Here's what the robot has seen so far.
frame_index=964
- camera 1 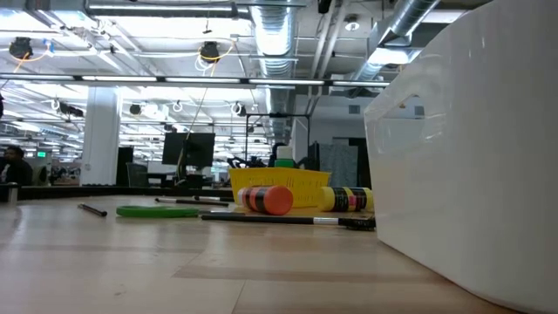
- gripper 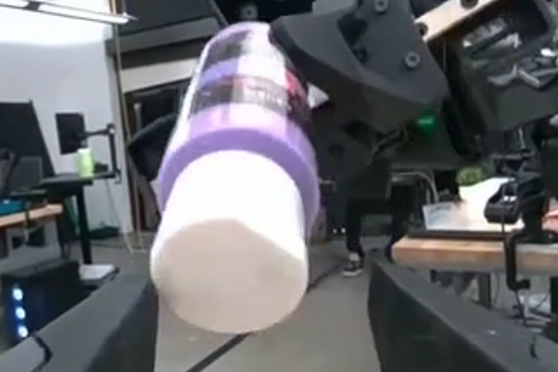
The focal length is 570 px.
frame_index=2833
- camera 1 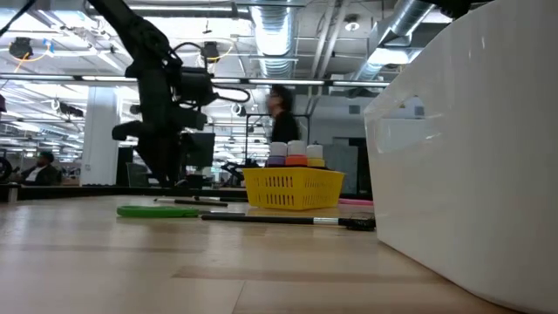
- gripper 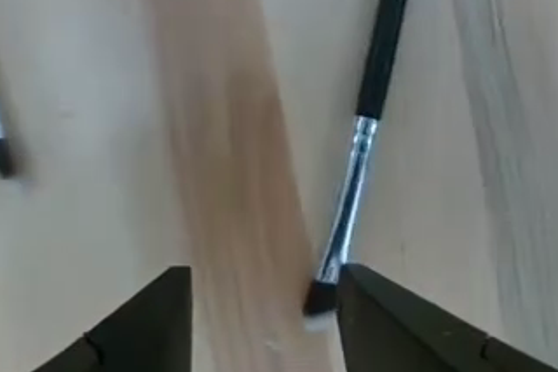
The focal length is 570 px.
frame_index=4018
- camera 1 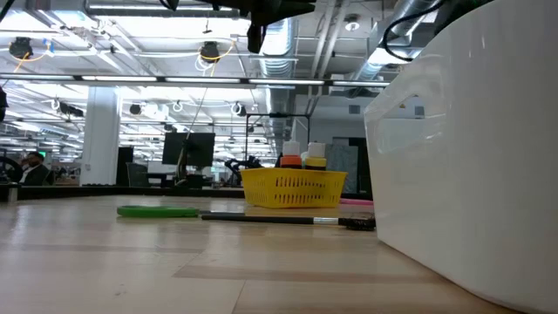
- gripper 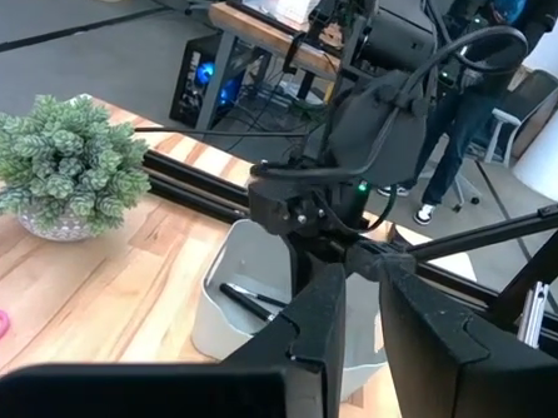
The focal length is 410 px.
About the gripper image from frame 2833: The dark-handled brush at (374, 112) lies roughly 0.052 m from the fingertips.
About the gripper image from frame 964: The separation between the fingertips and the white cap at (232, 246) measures 0.023 m.
